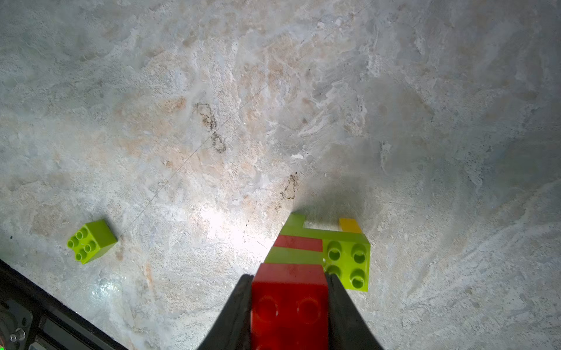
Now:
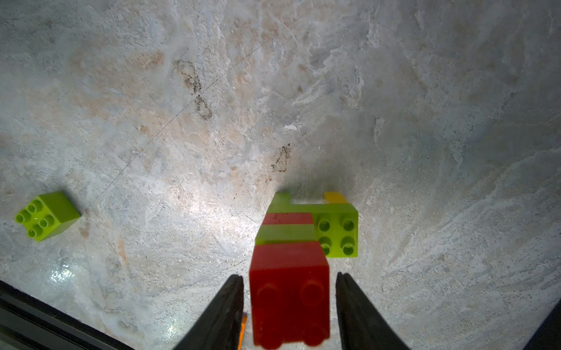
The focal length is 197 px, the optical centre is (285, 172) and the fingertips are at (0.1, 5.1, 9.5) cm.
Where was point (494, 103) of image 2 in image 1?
[513, 121]
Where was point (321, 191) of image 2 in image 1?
[330, 217]
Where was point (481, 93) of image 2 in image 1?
[495, 112]
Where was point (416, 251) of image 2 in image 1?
[437, 282]
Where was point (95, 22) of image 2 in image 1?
[133, 78]
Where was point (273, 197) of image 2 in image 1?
[283, 223]
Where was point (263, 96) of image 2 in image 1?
[271, 130]
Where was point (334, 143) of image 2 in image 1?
[340, 169]
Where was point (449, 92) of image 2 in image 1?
[459, 113]
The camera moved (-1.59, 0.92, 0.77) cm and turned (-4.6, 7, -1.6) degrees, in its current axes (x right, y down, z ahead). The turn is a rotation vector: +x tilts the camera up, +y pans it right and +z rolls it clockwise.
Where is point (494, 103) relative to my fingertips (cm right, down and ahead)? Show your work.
Same point in image 1: (513, 121)
Lens distortion: small
With the camera's turn undone = (513, 121) rotated by (4.6, -7, 1.6) degrees = (469, 116)
Parallax in x = 469 - 494 = -25 px
Pixels from centre = 469 - 285 = 184 px
Depth = (focal length · move right - pixels from centre · move ahead) / parallax = (197 · (-1.59) - 184 · 0.77) / (-25) = (-313.23 - 141.68) / (-25) = -454.91 / (-25) = 18.2 cm
Right of the camera ≈ 19.3 cm
Down from the camera ≈ -6.0 cm
From the fingertips = (right, down, depth) - fingertips = (19.3, -6.0, 18.2) - (0.1, 5.1, 9.5) = (19.2, -11.1, 8.7) cm
Is that point where the fingertips would close? no
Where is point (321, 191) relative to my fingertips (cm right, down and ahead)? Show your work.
Same point in image 1: (330, 217)
Lens distortion: small
With the camera's turn undone = (330, 217) rotated by (4.6, -7, 1.6) degrees = (304, 201)
Parallax in x = 304 - 321 = -17 px
Pixels from centre = 304 - 285 = 19 px
Depth = (focal length · move right - pixels from centre · move ahead) / parallax = (197 · (-1.59) - 19 · 0.77) / (-17) = (-313.23 - 14.63) / (-17) = -327.86 / (-17) = 19.3 cm
Right of the camera ≈ 3.5 cm
Down from the camera ≈ 1.7 cm
From the fingertips = (right, down, depth) - fingertips = (3.5, 1.7, 19.3) - (0.1, 5.1, 9.5) = (3.4, -3.4, 9.8) cm
Is that point where the fingertips would close? no
